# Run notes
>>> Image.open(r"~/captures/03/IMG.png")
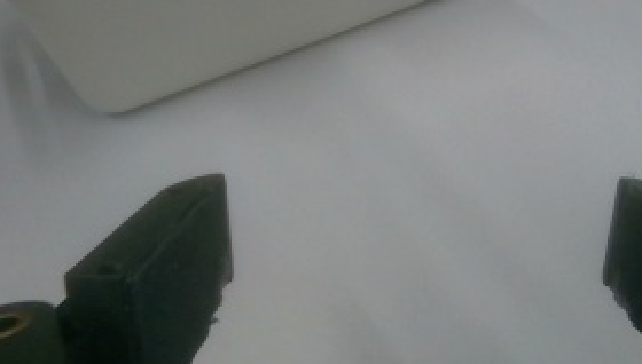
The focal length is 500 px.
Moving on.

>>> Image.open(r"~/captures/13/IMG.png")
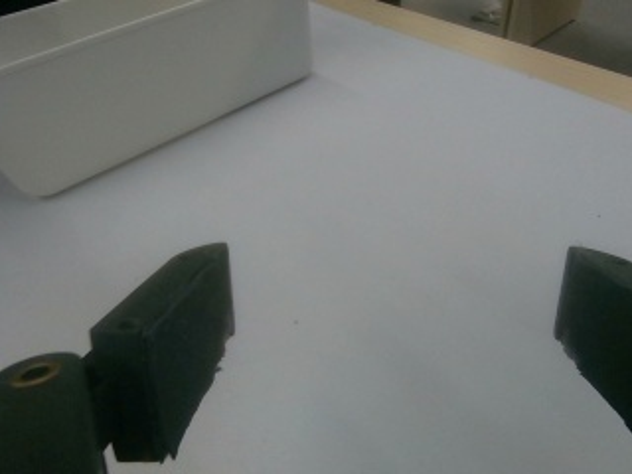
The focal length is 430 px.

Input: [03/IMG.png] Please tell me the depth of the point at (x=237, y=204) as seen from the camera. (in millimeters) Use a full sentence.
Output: The estimated depth of the point at (x=237, y=204) from the camera is 235 millimeters.
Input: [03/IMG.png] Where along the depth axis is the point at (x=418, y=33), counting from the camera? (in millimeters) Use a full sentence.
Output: The picture puts the point at (x=418, y=33) at a depth of 297 millimeters.
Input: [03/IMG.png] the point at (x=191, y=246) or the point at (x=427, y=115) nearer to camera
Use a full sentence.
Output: Of the two, the point at (x=191, y=246) and the point at (x=427, y=115), the one nearest the camera is the point at (x=191, y=246).
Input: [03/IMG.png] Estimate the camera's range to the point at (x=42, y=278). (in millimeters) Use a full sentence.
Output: The distance between the lens and the point at (x=42, y=278) is 224 millimeters.
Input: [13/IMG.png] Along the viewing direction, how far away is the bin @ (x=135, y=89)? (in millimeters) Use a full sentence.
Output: In camera coordinates, the bin @ (x=135, y=89) has a depth of 321 millimeters.
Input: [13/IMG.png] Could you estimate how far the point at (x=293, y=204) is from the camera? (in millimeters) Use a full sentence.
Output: The distance from the camera to the point at (x=293, y=204) is 293 millimeters.
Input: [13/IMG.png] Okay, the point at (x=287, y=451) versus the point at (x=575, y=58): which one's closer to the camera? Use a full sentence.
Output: Between the point at (x=287, y=451) and the point at (x=575, y=58), the lens is nearest to the point at (x=287, y=451).
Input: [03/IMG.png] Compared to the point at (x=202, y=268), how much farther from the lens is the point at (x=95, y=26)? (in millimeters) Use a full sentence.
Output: Depth-wise, the point at (x=95, y=26) exceeds the point at (x=202, y=268) by 146 millimeters.
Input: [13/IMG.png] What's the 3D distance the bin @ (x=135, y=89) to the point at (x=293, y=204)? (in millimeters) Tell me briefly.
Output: Straight-line distance, the bin @ (x=135, y=89) to the point at (x=293, y=204): 145 millimeters.
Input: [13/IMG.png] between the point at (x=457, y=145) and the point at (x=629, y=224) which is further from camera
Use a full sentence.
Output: Given the point at (x=457, y=145) and the point at (x=629, y=224), the farther one from the lens is the point at (x=457, y=145).
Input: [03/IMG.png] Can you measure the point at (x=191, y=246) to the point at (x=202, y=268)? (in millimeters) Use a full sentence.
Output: A string stretched from the point at (x=191, y=246) to the point at (x=202, y=268) would measure 6 millimeters.
